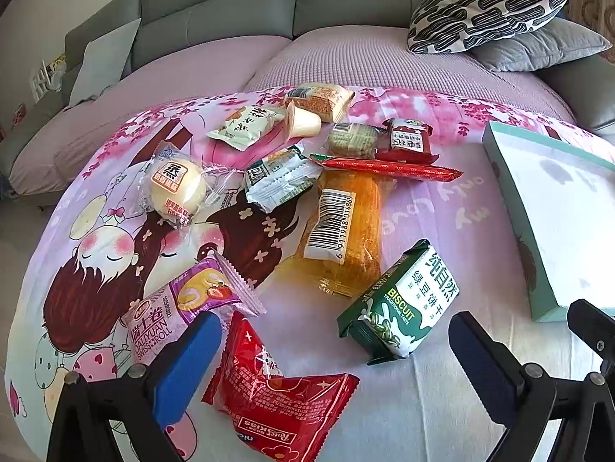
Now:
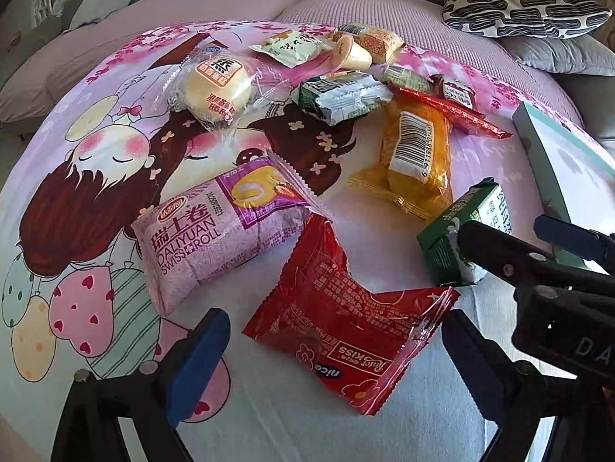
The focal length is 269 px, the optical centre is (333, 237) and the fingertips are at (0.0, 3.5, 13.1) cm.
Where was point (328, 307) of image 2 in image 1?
[231, 392]
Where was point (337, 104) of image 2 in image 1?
[265, 194]
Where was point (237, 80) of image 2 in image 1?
[187, 182]
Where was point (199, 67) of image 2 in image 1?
[154, 176]
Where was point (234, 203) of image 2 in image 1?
[178, 307]
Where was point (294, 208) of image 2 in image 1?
[224, 306]
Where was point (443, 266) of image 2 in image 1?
[371, 343]
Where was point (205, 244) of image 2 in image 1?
[162, 339]
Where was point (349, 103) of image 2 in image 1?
[277, 190]
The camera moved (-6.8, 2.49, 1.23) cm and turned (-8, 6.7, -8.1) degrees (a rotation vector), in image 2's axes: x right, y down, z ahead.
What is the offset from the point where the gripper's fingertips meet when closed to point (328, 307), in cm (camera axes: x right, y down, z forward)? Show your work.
Match in image 1: (231, 392)
Lens distortion: too large to triangulate
Depth ~ 9.5 cm
Right of the camera = (x - centre x) * depth / focal length = (328 - 333) * 9.5 / 269 = -0.2 cm
Down from the camera = (y - centre y) * depth / focal length = (307 - 237) * 9.5 / 269 = 2.5 cm
From the fingertips = (right, down, depth) - fingertips = (-0.2, 2.5, 9.5) - (0.0, 3.5, 13.1) = (-0.2, -1.0, -3.6) cm
Between the fingers? no
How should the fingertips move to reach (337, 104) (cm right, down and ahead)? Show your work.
Match in image 1: (265, 194)
Lens distortion: small
With the camera's turn undone = (265, 194) rotated by (8, -6.7, 8.1) degrees = (237, 140)
Shift in x = 237 - 337 = -100 px
Pixels from centre = 237 - 333 = -96 px
Depth = (focal length * move right - pixels from centre * move ahead) / shift = (269 * (-6.8) - (-96) * 1.23) / (-100) = (-1829.2 - (-118.08)) / (-100) = -1711.12 / (-100) = 17.1 cm
Right of the camera ~ 0.2 cm
Down from the camera ~ -9.2 cm
From the fingertips = (right, down, depth) - fingertips = (0.2, -9.2, 17.1) - (0.0, 3.5, 13.1) = (0.2, -12.7, 4.0) cm
Between the fingers? no
